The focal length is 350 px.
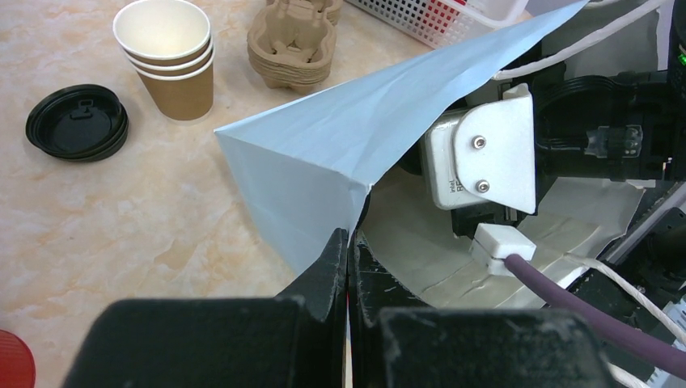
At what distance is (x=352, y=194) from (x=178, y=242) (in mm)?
300

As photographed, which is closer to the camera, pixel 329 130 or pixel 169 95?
pixel 329 130

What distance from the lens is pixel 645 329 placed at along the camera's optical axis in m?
0.418

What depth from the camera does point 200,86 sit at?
0.382 metres

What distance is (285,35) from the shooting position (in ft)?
1.565

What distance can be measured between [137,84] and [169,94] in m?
0.112

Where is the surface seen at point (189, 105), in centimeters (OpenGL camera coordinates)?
(-18.2, 10.2, -39.9)

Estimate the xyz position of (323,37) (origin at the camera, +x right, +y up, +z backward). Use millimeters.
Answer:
(-34, 212, -471)

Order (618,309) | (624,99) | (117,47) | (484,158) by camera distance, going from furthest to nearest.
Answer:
(117,47)
(618,309)
(624,99)
(484,158)

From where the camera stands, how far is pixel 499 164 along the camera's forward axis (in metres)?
0.149

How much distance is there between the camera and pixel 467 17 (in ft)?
1.617

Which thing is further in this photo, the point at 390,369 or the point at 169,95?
the point at 169,95

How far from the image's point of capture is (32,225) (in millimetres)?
343

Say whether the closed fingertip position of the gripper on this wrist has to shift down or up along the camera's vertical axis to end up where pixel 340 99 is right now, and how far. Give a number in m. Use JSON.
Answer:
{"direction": "up", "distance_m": 0.067}

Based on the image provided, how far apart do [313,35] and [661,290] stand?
57.0 centimetres

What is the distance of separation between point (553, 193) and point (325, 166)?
0.577 ft

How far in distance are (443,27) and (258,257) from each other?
0.438 meters

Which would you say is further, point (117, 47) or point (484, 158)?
point (117, 47)

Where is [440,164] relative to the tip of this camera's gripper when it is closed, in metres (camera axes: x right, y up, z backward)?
(0.040, 0.032, -0.003)

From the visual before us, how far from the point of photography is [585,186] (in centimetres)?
22.4

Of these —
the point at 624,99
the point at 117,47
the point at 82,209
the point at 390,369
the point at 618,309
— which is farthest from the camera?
the point at 117,47

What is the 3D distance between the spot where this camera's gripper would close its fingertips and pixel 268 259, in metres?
0.248

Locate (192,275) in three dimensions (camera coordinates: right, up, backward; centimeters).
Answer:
(-15.9, -8.2, -35.3)

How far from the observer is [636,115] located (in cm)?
16.9

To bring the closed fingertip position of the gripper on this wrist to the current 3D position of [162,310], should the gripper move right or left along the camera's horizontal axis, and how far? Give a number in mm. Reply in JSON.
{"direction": "left", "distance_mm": 18}

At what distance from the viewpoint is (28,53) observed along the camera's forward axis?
0.431 meters

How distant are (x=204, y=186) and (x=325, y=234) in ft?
0.930
